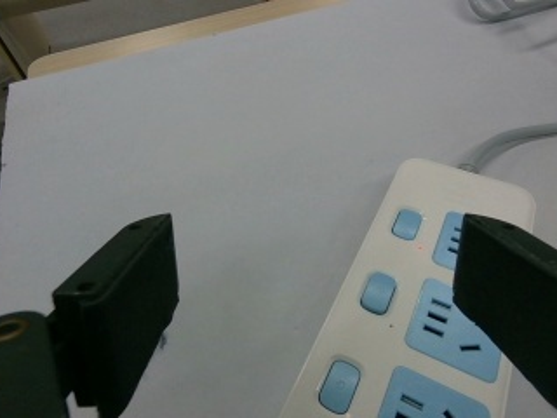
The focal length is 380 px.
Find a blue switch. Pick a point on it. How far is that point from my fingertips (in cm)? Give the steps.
Where the fingertips would meet: at (319, 234), depth ≈ 11.4 cm
Blue switch: at (342, 378), depth ≈ 14.0 cm
Forward = object depth - fingertip depth = 14.0 - 11.4 = 2.6 cm
Right of the fingertips ≈ 1.1 cm
Down from the fingertips ≈ 5.6 cm
Straight-line distance = √(forward² + right² + down²) = √(2.6² + 1.1² + 5.6²) = 6.3 cm
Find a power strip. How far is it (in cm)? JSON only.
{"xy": [402, 361], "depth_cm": 14.3}
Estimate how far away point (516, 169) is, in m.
0.246
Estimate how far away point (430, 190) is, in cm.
19.7
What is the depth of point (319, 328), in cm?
18.3
